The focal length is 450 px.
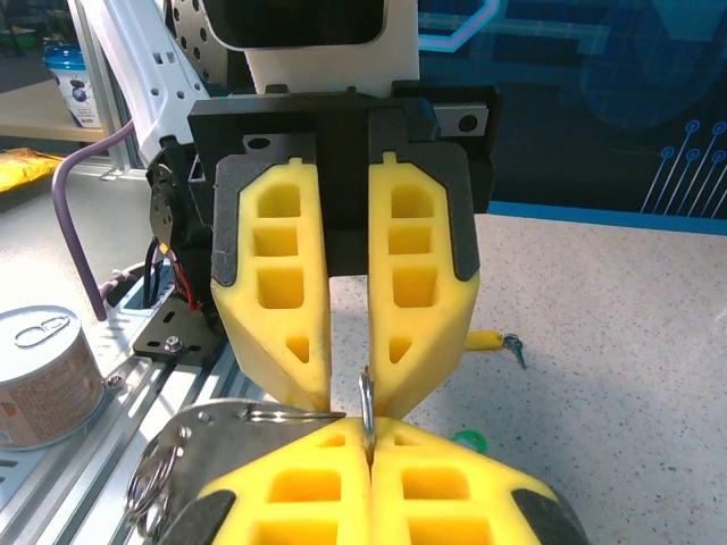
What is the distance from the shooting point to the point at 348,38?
4.48 inches

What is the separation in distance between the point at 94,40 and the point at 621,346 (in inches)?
28.35

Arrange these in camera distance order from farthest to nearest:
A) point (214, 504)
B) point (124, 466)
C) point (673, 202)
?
point (673, 202), point (124, 466), point (214, 504)

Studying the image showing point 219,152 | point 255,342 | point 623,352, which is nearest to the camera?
point 255,342

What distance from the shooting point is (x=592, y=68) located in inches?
23.26

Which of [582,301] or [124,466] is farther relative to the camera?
[582,301]

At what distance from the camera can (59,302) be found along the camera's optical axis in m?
0.423

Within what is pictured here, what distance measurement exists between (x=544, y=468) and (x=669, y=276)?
35.2 centimetres

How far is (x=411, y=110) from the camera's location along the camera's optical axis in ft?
0.424

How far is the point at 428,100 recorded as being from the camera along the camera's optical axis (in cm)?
13.7

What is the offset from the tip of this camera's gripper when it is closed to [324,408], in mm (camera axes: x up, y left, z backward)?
(6, 10, -2)

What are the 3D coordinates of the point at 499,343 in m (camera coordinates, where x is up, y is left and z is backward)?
(-0.060, -0.121, -0.400)

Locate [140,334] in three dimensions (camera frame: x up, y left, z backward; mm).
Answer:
(-49, 192, -378)

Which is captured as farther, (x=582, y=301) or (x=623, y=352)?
(x=582, y=301)

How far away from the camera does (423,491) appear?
0.236 feet

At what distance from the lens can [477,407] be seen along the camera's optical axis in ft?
1.131

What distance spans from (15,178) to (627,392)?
79.0 cm

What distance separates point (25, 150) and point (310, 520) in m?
0.863

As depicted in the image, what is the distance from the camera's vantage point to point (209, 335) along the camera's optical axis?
0.380 metres

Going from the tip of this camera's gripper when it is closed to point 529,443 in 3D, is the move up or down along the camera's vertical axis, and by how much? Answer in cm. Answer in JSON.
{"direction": "down", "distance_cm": 8.5}

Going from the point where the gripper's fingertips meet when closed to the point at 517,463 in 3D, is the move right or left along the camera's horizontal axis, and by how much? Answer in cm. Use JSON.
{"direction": "right", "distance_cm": 10.4}

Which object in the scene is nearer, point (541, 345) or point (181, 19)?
point (181, 19)

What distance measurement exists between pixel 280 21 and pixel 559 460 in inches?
12.54

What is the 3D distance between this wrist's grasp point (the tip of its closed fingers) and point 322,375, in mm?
17

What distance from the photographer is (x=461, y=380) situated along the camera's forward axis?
367 mm

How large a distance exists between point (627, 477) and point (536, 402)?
76 mm

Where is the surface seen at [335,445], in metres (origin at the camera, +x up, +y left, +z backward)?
(-0.031, 0.005, -0.081)
